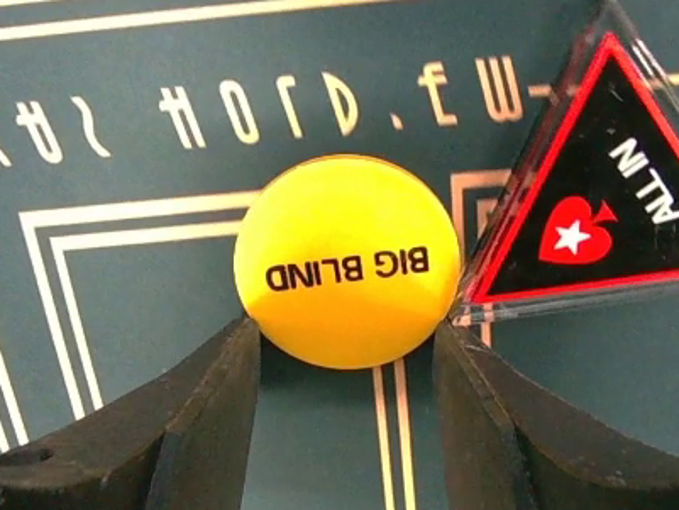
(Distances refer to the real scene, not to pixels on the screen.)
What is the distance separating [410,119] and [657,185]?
52 millimetres

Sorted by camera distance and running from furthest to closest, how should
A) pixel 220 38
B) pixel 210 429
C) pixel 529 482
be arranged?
1. pixel 220 38
2. pixel 210 429
3. pixel 529 482

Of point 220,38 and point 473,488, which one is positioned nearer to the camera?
point 473,488

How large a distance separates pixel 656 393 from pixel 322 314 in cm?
8.2

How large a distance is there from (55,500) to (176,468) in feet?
0.104

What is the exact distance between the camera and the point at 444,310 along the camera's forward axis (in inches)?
5.59

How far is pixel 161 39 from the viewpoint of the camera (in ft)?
0.424

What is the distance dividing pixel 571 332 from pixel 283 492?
0.080 metres

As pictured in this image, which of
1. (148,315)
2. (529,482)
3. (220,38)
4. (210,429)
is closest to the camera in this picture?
(529,482)

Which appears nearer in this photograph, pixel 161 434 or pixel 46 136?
pixel 161 434

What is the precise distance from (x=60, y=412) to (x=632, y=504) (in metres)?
0.145

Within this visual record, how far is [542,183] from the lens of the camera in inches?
5.22

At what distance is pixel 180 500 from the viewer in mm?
81

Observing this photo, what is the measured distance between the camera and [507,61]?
129mm

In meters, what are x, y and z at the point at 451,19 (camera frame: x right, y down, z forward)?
(0.021, -0.045, 0.126)

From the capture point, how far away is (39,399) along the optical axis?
0.158m

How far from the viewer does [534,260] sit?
13.8cm

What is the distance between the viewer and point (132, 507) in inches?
2.59

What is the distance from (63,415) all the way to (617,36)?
5.81 inches

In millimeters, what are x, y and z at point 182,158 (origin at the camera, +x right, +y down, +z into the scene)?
(-32, -20, 137)

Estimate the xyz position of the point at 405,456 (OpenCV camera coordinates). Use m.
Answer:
(0.016, 0.049, 0.162)

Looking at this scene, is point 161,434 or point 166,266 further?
point 166,266

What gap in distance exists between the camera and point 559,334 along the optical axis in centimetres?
14.9
